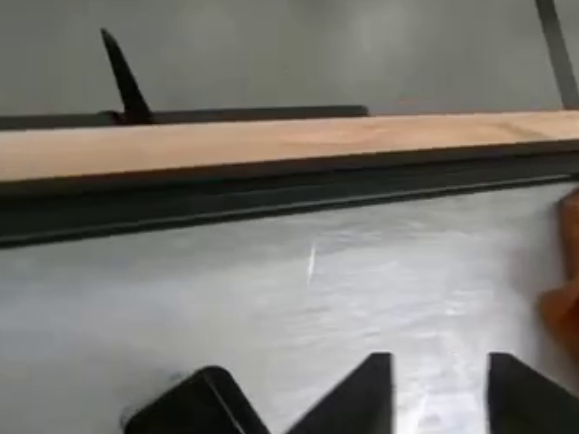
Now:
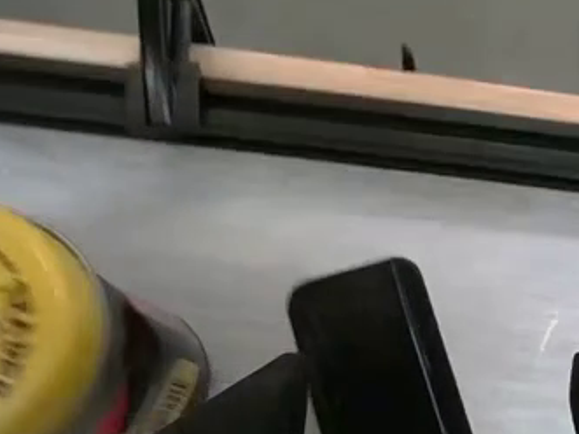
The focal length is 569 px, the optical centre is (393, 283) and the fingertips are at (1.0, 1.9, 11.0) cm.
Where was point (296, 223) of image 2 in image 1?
[72, 310]
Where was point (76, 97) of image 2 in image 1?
out of view
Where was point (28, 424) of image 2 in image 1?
out of view
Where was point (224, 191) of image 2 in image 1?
out of view
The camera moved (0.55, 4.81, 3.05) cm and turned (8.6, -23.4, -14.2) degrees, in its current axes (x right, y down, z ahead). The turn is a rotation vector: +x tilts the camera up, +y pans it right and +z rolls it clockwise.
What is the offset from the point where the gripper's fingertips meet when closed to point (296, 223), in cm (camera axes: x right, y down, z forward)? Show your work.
Match in image 1: (72, 310)
Lens distortion: small
Without the rotation = (72, 310) rotated by (-8.6, 23.4, 14.2) degrees = (323, 344)
Parallax in y = 344 - 223 = 121 px
Pixels from centre = 344 - 283 = 61 px
Depth = (focal length * move down - pixels from centre * move ahead) / parallax = (569 * 4.81 - 61 * 3.05) / 121 = (2736.89 - 186.05) / 121 = 2550.84 / 121 = 21.1 cm
Right of the camera = (x - centre x) * depth / focal length = (296 - 393) * 21.1 / 569 = -3.6 cm
Down from the camera = (y - centre y) * depth / focal length = (223 - 283) * 21.1 / 569 = -2.2 cm
From the fingertips = (right, down, depth) - fingertips = (-3.6, -2.2, 21.1) - (1.0, 1.9, 11.0) = (-4.6, -4.1, 10.1) cm
Would closing now pinch that exact spot? no
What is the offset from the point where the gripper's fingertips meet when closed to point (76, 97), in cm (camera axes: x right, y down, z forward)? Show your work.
Match in image 1: out of view, so can't triangulate
Depth ≈ 20.6 cm
Right of the camera = (x - centre x) * depth / focal length = (76 - 393) * 20.6 / 569 = -11.5 cm
Down from the camera = (y - centre y) * depth / focal length = (97 - 283) * 20.6 / 569 = -6.7 cm
From the fingertips = (right, down, depth) - fingertips = (-11.5, -6.7, 20.6) - (1.0, 1.9, 11.0) = (-12.5, -8.6, 9.6) cm
Would closing now pinch that exact spot? no
